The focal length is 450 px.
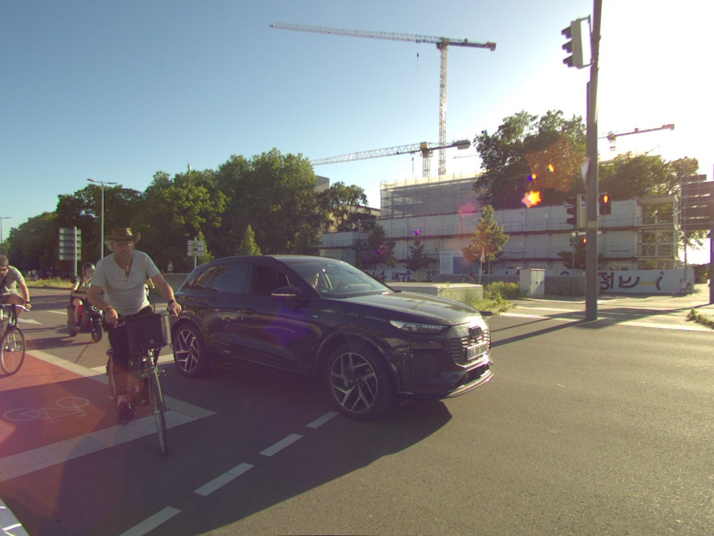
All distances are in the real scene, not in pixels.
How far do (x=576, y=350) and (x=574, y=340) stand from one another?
3.65 feet

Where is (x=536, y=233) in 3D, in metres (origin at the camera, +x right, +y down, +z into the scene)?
(19.07, -3.56, 48.97)

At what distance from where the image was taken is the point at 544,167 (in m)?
54.9

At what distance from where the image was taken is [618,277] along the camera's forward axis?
42.8m

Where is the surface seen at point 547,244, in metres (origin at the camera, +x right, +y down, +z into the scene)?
(19.88, -2.43, 48.21)

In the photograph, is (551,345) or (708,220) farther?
(708,220)

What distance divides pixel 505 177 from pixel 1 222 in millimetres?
64791

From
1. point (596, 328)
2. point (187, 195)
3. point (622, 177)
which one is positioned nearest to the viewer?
point (596, 328)

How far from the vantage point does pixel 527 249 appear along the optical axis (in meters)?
49.4

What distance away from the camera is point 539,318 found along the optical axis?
12096 mm

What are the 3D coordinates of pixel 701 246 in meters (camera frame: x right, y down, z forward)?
(46.25, -2.85, 63.13)

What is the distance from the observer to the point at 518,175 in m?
57.3

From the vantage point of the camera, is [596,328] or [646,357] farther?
[596,328]

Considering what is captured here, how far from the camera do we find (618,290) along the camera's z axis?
42794 mm

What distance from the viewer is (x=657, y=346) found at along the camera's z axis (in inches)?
317

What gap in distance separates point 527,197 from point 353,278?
5425 cm

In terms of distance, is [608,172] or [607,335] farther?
[608,172]

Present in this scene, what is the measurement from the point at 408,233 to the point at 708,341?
163ft

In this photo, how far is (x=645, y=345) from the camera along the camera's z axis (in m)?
8.21

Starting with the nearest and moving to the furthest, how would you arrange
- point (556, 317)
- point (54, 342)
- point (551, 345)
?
point (551, 345)
point (54, 342)
point (556, 317)

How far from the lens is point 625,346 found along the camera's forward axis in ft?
26.6

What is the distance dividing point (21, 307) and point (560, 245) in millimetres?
48577

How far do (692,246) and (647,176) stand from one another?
1107 cm
